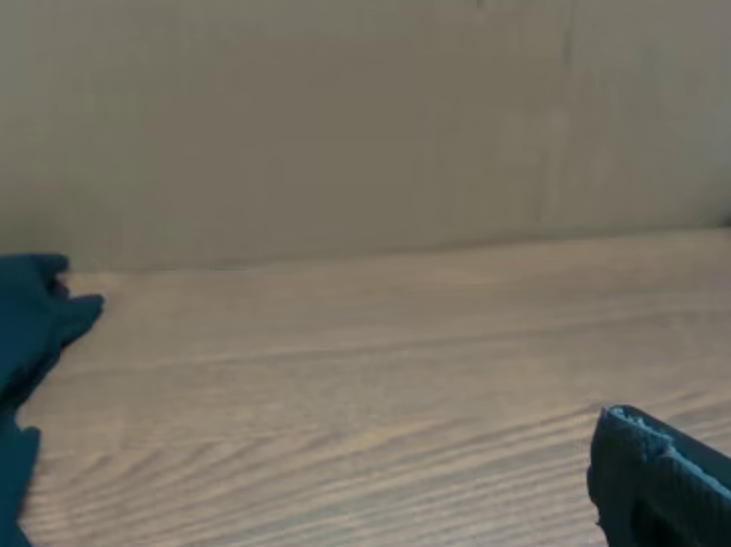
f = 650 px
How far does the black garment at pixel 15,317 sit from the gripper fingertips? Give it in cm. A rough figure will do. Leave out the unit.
44
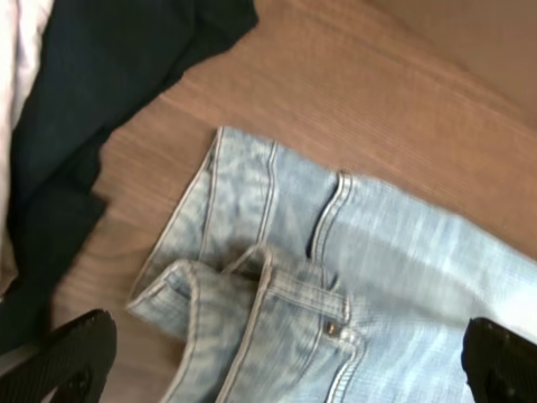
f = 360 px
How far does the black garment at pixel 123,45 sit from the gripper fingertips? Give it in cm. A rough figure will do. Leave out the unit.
21
